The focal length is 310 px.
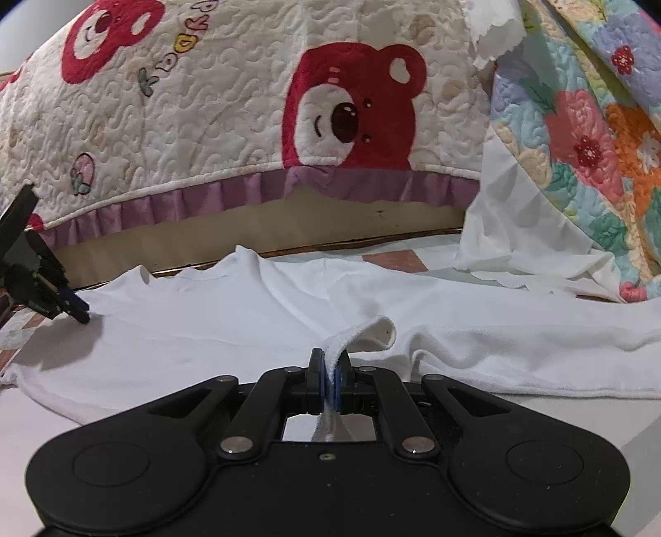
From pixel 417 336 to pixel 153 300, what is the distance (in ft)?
1.090

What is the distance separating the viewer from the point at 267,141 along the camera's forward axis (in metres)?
0.363

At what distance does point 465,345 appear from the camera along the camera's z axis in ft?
0.668

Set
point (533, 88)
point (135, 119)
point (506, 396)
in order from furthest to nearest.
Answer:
point (135, 119)
point (533, 88)
point (506, 396)

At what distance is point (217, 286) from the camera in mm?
364

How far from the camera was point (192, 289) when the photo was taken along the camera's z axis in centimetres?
37.2

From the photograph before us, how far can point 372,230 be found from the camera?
1.427 feet

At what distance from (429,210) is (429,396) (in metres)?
0.388

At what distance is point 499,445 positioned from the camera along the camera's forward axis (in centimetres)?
5.1

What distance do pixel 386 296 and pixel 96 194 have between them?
46.4cm

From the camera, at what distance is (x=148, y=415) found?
6.0cm

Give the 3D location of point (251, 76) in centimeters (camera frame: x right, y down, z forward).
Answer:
(-10.0, -27.3, 32.3)

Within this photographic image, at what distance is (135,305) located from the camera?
35.5 centimetres

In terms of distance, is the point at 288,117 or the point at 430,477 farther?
the point at 288,117

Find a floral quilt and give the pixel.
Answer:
[586,136]

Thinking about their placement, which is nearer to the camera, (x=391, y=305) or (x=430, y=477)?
(x=430, y=477)

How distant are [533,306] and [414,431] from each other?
259 millimetres

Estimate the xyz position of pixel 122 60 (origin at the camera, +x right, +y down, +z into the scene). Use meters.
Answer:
(-0.307, -0.338, 0.284)

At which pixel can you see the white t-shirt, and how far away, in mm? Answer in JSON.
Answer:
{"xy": [207, 330], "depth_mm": 287}

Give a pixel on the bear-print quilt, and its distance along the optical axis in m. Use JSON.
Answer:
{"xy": [248, 123], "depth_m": 0.353}
